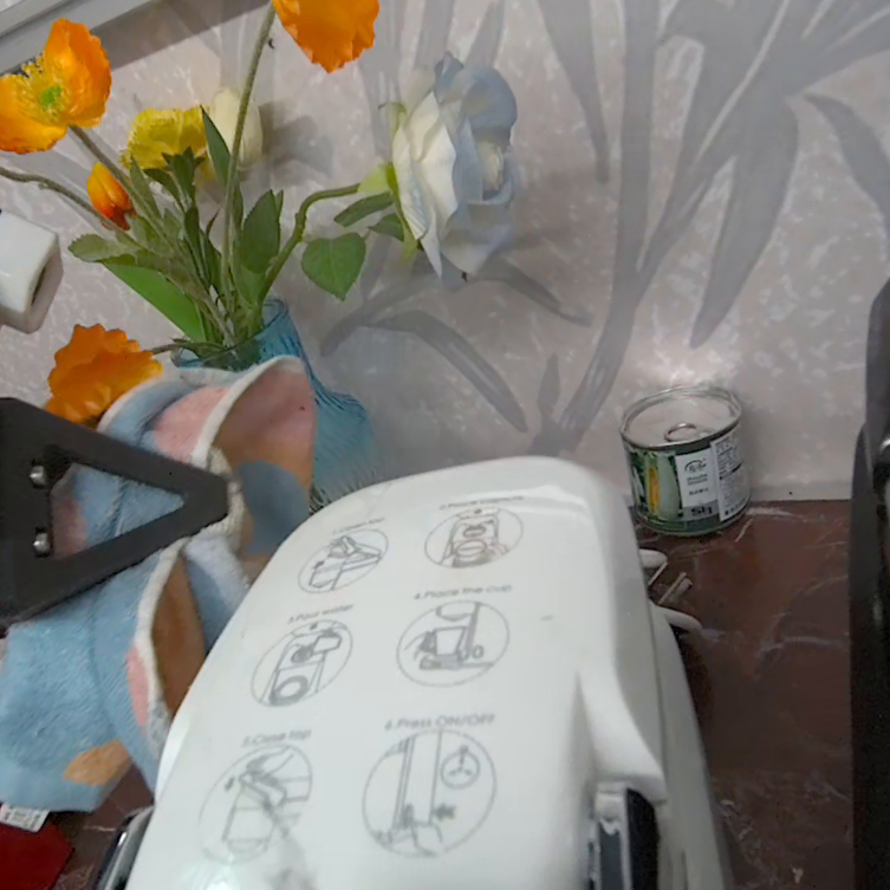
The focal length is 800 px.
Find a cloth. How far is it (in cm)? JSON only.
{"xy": [66, 713], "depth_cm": 27.3}
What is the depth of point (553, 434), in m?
0.599
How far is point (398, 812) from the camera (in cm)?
12.9
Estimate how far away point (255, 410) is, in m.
0.340
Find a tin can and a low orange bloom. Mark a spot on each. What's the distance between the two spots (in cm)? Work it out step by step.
Tin can: at (681, 427), depth ≈ 50.4 cm
Low orange bloom: at (26, 106), depth ≈ 31.0 cm
Gap across the image ≈ 33.6 cm
Depth gap = 50.4 - 31.0 = 19.4 cm
Total distance = sqrt(gap across the image^2 + depth gap^2) = sqrt(33.6^2 + 19.4^2) = 38.8 cm
